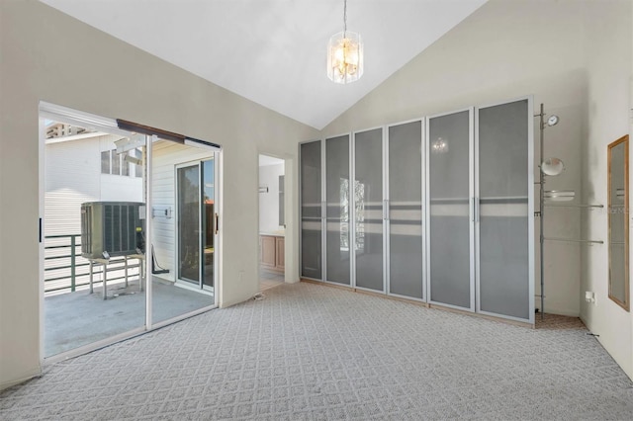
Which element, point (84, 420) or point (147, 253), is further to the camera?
point (147, 253)

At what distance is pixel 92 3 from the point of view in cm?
237

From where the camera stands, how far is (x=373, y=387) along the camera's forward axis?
2076 millimetres

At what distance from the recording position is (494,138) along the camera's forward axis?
3291 mm

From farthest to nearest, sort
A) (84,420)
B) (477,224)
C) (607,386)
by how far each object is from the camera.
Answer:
(477,224) > (607,386) > (84,420)

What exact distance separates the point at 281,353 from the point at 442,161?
9.52ft

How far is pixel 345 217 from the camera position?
4547 millimetres

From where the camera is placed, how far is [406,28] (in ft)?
12.7

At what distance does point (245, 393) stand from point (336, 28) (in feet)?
12.9

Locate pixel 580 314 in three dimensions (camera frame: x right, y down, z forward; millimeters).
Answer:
(3132, 1240, 3410)

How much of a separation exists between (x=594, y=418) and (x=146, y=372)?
10.2 ft

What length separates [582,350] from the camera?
263 cm

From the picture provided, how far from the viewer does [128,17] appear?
2561 mm

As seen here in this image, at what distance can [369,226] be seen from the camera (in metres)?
4.31

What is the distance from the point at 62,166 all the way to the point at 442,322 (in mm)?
4142

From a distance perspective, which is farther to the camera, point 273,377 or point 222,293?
point 222,293

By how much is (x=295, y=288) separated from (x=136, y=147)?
2991 mm

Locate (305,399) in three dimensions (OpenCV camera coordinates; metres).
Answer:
(-0.08, 1.29, 1.96)

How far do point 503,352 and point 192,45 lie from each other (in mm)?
4285

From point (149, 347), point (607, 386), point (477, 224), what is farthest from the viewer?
point (477, 224)

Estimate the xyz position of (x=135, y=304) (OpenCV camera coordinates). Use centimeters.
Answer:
(-208, 109, 330)

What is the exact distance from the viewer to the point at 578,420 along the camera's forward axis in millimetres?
1746

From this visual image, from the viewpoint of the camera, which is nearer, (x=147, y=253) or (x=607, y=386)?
(x=607, y=386)
